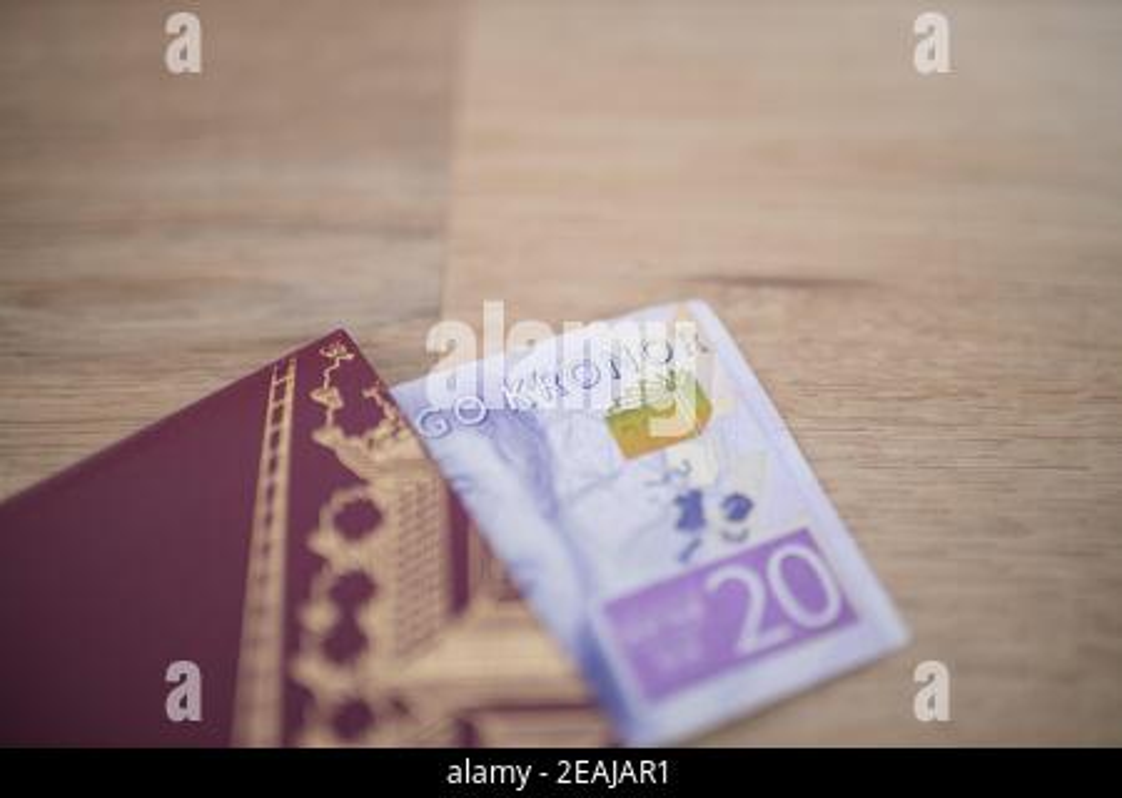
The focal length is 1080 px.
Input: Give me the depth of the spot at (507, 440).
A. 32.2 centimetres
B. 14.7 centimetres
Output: B
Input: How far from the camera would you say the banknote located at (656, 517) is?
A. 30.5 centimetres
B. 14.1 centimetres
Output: B
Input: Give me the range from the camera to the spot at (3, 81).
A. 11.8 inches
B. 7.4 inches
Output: B
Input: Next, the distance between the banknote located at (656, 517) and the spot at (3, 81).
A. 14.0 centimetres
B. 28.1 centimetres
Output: A
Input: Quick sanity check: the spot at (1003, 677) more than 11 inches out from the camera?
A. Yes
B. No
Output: B
